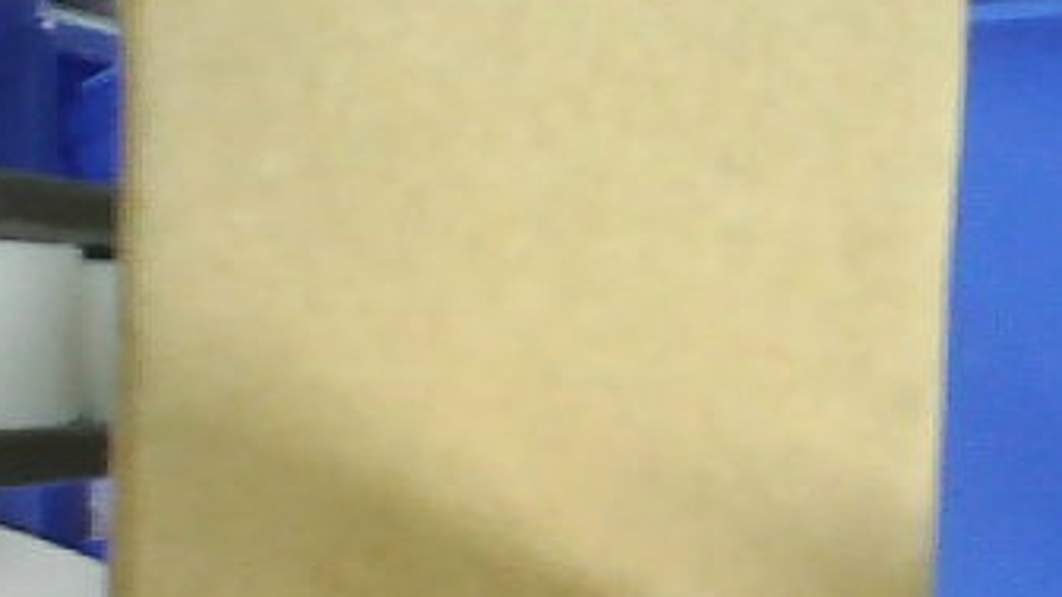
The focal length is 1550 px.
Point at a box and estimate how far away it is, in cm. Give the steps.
Position in the image: (535, 481)
Opposite edges: (122, 502), (934, 521)
Size in pixels = √((934 - 122)² + (521 - 502)²) = 812 px
Actual size ≈ 4.5 cm
Depth = focal length × actual size / size in pixels = 1550 × 4.5 / 812 = 8.6 cm
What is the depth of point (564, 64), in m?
0.085
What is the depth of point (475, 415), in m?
0.086
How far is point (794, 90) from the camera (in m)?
0.086
